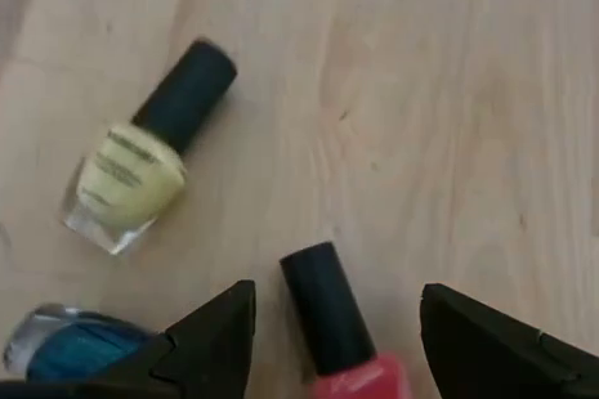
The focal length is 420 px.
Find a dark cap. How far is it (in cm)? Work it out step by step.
Position in the image: (336, 335)
Opposite edges: (307, 249), (348, 368)
Size in pixels = sqrt((348 - 307)**2 + (368 - 249)**2) = 126 px
True size ~ 3.2 cm
Depth = focal length * true size / size in pixels = 420 * 3.2 / 126 = 10.7 cm
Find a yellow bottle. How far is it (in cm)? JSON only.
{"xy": [128, 184], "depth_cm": 10.4}
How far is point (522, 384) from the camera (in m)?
0.064
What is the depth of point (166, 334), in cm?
7.4
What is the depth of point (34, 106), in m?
0.121
